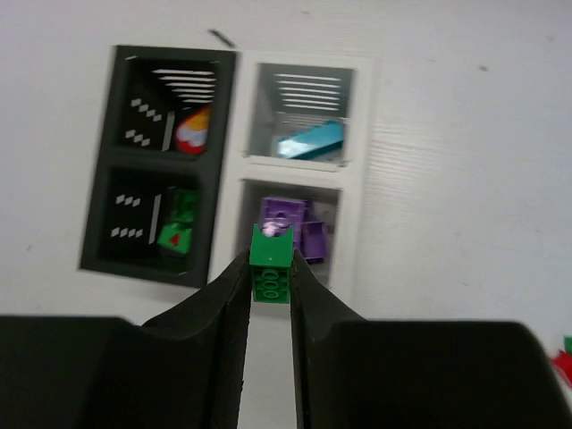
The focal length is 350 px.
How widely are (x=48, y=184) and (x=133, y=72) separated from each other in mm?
233

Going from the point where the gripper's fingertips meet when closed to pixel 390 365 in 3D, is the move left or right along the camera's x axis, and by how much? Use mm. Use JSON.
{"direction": "right", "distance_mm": 16}

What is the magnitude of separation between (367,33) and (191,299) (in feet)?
1.307

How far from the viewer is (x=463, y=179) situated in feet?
1.214

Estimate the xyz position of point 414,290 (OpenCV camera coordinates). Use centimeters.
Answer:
(13.5, 7.4, 36.8)

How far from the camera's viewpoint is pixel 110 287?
1.351 feet

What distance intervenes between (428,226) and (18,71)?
543 millimetres

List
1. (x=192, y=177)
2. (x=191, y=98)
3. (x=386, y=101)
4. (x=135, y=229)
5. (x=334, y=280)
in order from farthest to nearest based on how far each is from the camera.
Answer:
(x=386, y=101) → (x=191, y=98) → (x=135, y=229) → (x=192, y=177) → (x=334, y=280)

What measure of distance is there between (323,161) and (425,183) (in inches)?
4.47

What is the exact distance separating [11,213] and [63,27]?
24.7 cm

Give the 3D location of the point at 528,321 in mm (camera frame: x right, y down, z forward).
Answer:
(246, 103, 352)

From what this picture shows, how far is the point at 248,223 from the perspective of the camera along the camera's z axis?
11.08 inches

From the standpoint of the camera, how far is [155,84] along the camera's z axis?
0.321m

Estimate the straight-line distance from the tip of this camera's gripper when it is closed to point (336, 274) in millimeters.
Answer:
113

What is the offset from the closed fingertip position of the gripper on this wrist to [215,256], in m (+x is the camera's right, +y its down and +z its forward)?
(-0.047, 0.011, 0.115)

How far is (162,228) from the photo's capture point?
0.374m

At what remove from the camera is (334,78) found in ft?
0.910

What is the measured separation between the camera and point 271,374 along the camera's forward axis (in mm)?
381

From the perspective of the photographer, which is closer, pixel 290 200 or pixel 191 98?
pixel 290 200

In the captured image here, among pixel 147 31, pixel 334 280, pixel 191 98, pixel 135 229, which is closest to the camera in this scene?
pixel 334 280

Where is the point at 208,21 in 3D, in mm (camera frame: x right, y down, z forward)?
(-94, -239, 420)

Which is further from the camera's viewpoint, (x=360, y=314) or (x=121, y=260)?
(x=360, y=314)

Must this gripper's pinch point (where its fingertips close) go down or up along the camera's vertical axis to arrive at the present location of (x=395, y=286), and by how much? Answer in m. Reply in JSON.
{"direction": "down", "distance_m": 0.054}

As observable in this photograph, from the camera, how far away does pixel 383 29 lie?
39.2cm

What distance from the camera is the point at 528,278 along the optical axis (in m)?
0.355

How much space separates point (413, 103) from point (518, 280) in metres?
0.216

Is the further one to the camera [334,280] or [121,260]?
[121,260]
